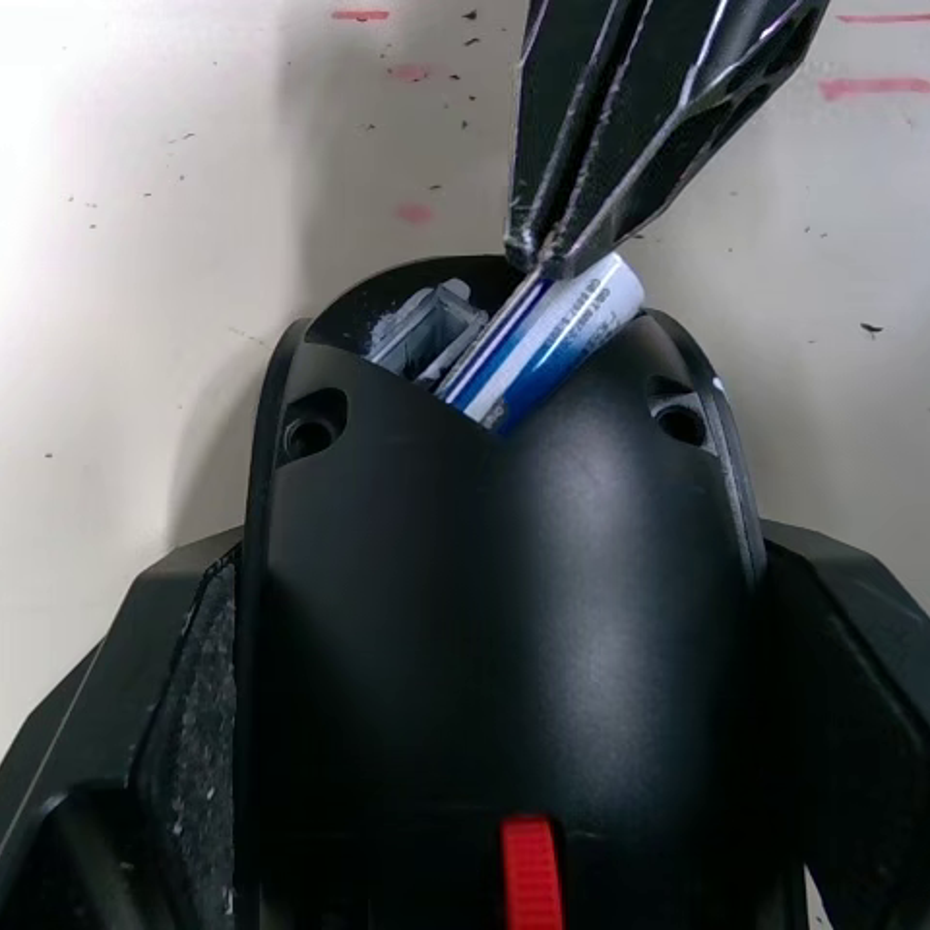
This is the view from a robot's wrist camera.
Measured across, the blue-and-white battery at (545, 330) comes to 1.1 cm.
